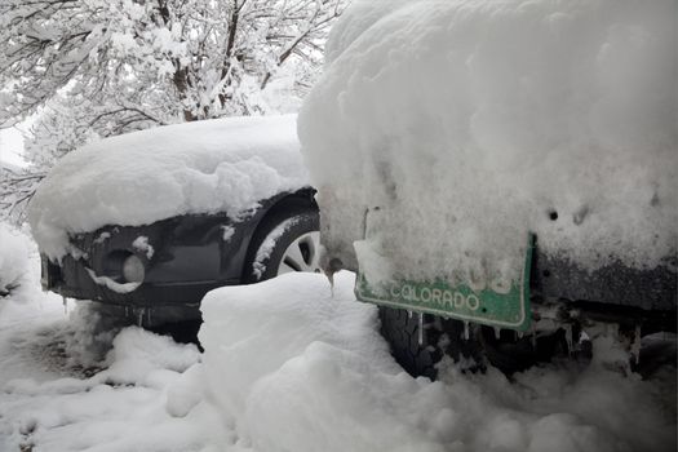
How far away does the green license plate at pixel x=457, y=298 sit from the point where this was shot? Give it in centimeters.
127.1 centimeters.

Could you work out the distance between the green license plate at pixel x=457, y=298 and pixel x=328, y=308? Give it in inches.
18.6 inches.

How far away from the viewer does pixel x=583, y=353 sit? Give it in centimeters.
148.6 centimeters.

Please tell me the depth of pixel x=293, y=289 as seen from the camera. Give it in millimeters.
1743 millimeters.

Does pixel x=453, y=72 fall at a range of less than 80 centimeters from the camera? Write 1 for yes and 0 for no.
0

